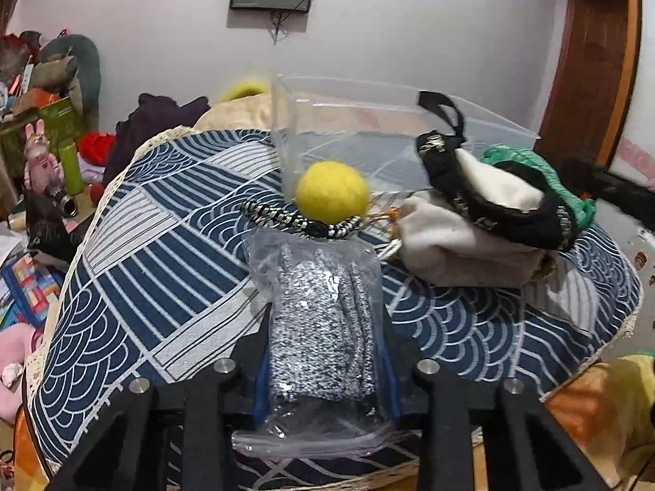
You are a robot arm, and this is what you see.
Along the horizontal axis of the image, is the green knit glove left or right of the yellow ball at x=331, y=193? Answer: right
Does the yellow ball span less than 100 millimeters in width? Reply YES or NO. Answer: YES
